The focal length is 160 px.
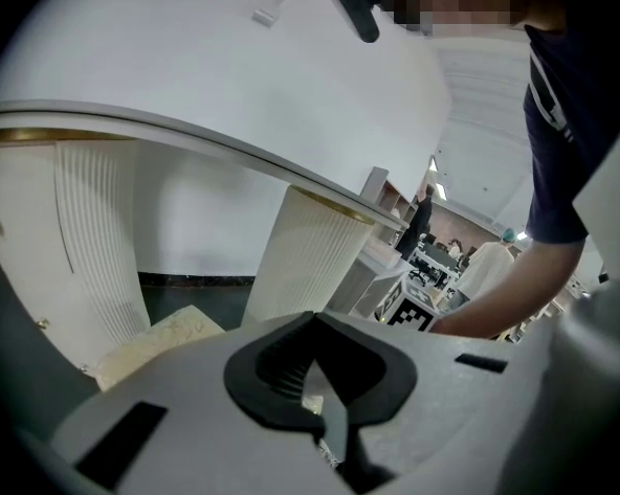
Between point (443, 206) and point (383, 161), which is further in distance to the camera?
point (443, 206)

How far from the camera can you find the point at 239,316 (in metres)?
0.792

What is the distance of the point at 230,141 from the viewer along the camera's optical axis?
14.1cm

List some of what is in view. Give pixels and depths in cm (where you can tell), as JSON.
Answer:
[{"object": "ribbed column", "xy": [310, 255], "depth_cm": 42.6}, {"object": "seat", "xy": [153, 339]}]

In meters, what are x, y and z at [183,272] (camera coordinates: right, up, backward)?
(-0.668, -0.141, -0.714)

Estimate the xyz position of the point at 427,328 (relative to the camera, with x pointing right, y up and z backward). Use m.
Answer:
(0.162, -0.114, -0.176)

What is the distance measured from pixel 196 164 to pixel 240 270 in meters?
0.619

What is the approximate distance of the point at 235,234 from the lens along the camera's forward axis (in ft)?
2.538

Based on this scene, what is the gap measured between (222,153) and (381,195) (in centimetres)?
133.1

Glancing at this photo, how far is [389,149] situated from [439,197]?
504.3 cm

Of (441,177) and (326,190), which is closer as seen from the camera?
(326,190)

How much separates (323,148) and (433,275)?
4.677m

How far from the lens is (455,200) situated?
13.142 feet

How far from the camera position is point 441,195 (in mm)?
3946

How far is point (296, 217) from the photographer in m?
0.406

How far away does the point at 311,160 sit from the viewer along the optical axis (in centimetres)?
74.3

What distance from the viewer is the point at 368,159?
0.930 m

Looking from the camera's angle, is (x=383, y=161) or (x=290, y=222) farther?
(x=383, y=161)
